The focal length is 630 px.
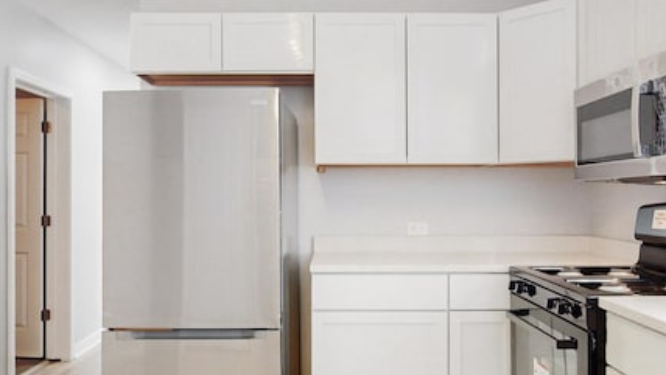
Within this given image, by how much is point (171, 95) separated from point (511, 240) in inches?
73.2

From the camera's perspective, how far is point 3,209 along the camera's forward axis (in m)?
3.66

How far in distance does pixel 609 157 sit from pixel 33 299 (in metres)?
4.10

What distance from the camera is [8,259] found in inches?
145

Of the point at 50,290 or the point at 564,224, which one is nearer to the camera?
the point at 564,224

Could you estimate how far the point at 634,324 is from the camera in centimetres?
166

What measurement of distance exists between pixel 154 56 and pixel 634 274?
2255 millimetres

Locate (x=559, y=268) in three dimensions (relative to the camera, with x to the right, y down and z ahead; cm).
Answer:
(92, 33, 255)

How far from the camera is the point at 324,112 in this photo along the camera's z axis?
2926 millimetres

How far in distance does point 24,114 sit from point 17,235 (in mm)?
904

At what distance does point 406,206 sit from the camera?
10.8 ft

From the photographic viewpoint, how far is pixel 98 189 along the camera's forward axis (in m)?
5.47

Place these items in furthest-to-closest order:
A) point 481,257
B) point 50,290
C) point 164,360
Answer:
point 50,290
point 481,257
point 164,360

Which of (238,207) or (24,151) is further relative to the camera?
(24,151)

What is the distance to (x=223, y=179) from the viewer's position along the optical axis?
2501mm

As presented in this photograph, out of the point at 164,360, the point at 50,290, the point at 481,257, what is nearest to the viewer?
the point at 164,360

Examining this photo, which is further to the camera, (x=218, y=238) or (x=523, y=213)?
(x=523, y=213)

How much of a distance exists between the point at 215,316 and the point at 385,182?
1.22 meters

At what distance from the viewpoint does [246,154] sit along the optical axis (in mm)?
2501

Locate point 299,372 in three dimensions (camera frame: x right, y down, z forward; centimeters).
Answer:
(-17, 95, 322)

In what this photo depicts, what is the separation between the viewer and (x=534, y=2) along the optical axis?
3319 mm

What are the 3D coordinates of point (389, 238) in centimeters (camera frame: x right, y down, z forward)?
(30, 27, 328)

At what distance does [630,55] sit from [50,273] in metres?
4.14
